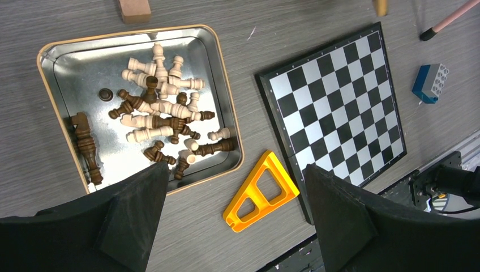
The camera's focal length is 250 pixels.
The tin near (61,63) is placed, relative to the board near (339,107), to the left in this shot.
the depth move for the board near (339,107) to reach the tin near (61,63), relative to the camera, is closer
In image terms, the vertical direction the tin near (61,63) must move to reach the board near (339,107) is down.
